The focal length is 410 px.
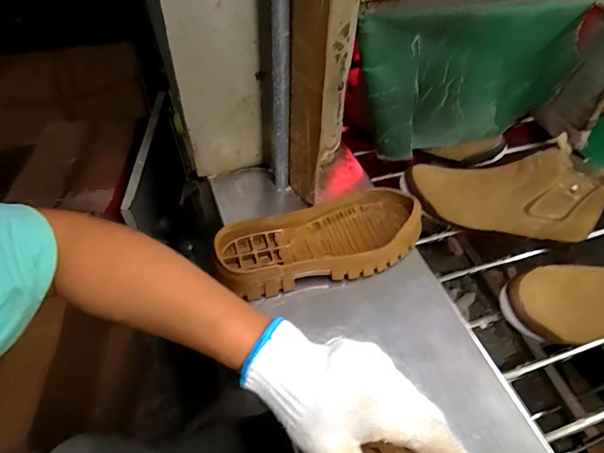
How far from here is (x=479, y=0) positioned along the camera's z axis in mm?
577

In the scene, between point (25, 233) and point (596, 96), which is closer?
point (25, 233)

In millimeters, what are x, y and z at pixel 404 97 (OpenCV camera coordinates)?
(158, -197, 634)

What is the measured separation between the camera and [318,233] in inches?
22.12

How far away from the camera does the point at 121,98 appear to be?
1330 millimetres

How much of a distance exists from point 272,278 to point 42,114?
1127 millimetres

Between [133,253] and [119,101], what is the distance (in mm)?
1165

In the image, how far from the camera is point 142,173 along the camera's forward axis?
0.871 metres

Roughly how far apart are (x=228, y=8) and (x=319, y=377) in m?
0.407

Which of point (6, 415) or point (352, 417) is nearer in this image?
point (352, 417)

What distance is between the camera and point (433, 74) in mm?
637

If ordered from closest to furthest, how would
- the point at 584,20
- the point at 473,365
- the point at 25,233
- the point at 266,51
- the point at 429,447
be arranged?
1. the point at 429,447
2. the point at 25,233
3. the point at 473,365
4. the point at 266,51
5. the point at 584,20

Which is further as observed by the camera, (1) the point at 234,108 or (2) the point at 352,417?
(1) the point at 234,108

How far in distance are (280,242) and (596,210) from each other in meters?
0.425

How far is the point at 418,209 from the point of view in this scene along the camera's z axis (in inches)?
22.02

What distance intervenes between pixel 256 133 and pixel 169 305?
13.81 inches

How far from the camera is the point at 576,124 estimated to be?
0.726 metres

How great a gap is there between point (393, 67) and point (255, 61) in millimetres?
210

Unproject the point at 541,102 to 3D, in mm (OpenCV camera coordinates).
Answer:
(435, -225, 751)

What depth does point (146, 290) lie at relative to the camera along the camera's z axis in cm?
33.1

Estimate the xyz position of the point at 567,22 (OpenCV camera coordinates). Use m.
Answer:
(0.418, -0.321, 0.651)

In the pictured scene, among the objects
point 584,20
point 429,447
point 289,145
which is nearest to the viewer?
point 429,447

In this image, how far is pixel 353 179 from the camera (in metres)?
0.759
